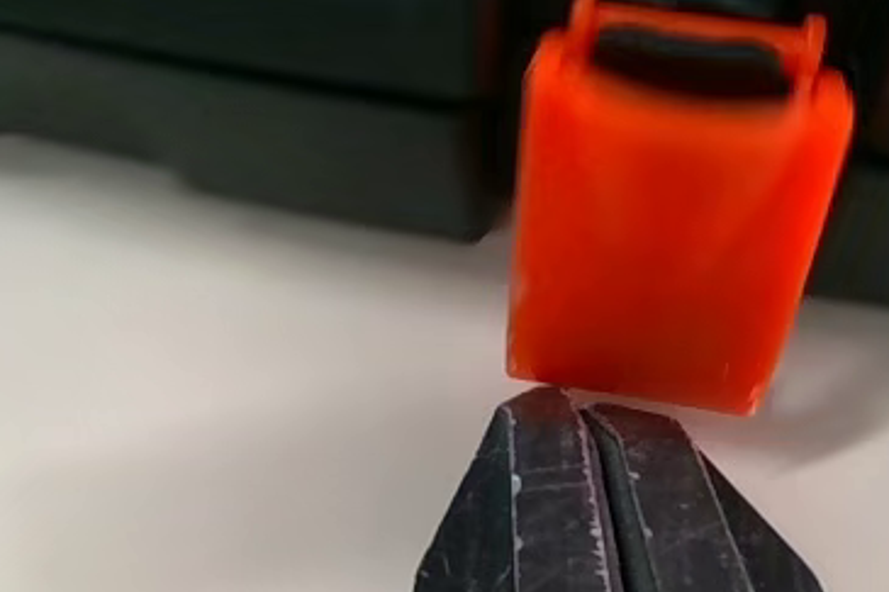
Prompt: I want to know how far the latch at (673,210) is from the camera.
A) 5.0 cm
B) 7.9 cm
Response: B

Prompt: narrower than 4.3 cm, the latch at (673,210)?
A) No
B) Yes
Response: B

